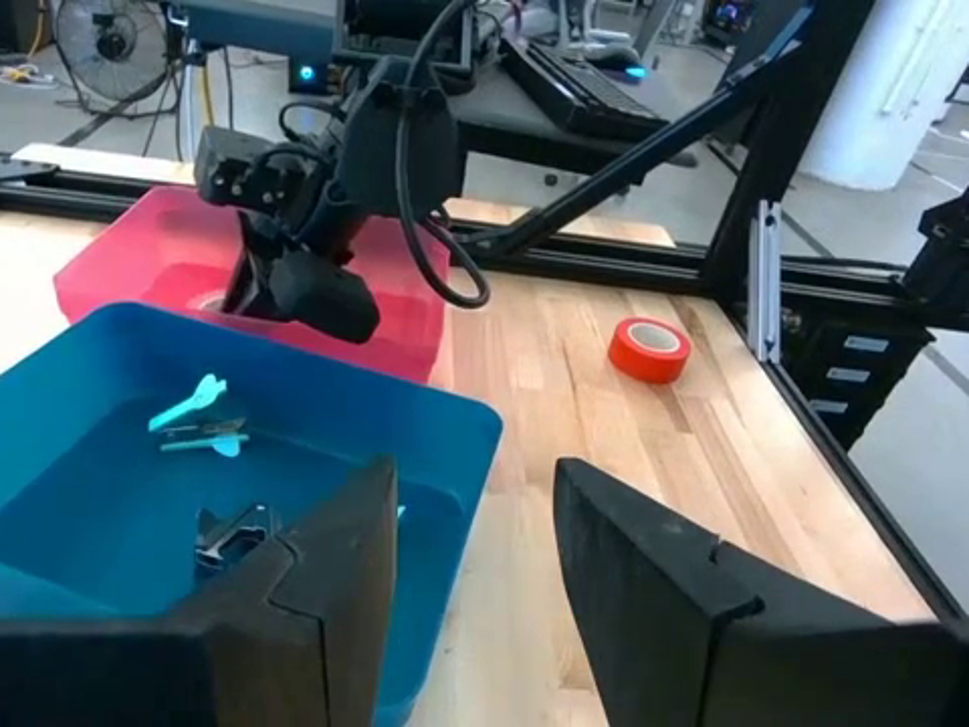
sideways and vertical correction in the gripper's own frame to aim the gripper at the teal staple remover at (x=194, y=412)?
left by 5.8in, down by 4.2in
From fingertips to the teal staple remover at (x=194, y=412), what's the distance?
approximately 12.8in
